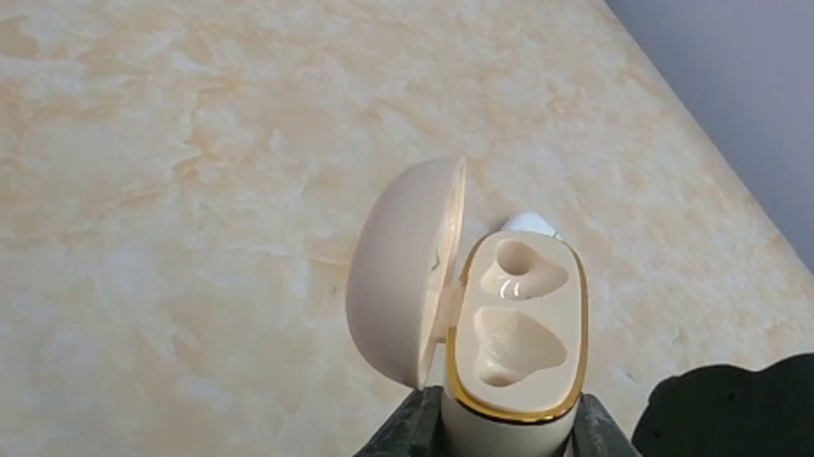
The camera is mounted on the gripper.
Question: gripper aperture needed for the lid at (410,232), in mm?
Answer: 16 millimetres.

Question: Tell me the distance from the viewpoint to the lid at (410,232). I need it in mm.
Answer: 120 millimetres.

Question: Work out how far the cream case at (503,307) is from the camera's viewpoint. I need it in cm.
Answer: 12.4 centimetres.

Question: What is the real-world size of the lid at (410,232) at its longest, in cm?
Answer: 3.6 centimetres.

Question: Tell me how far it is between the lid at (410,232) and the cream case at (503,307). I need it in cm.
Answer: 1.9 centimetres.

